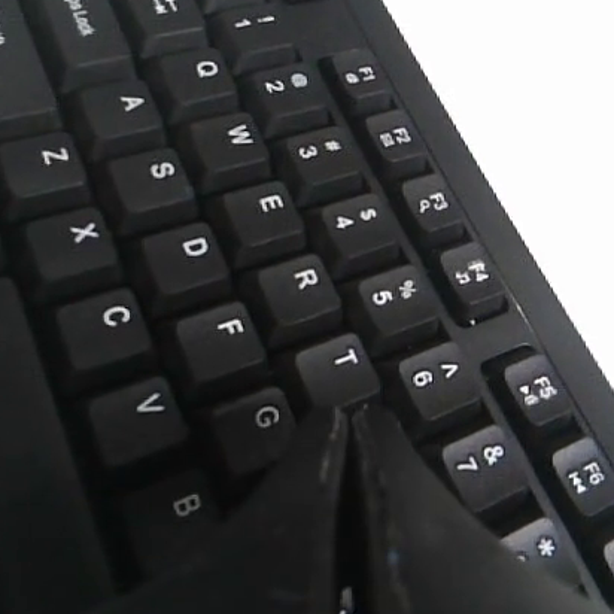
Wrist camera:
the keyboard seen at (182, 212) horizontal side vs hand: Left
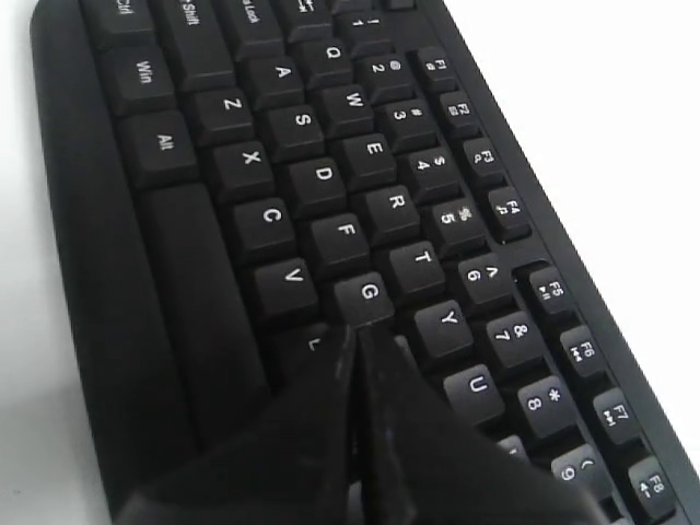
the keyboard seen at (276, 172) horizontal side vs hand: Left
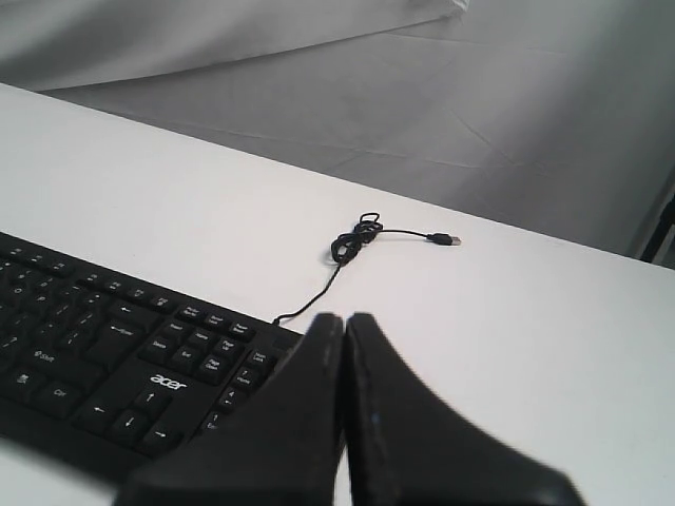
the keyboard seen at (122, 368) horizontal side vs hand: Left
